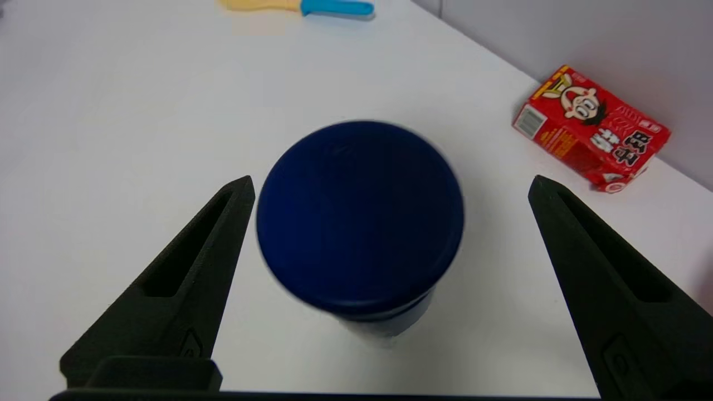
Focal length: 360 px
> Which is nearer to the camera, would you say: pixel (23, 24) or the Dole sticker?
I can't see the Dole sticker here.
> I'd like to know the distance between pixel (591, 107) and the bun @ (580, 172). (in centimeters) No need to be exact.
I can't find the bun in this picture.
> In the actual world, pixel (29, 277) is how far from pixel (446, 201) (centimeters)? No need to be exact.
Approximately 35 cm.
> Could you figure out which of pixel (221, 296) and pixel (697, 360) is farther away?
Pixel (221, 296).
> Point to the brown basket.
I'd need a view that shows the brown basket, and this one doesn't.
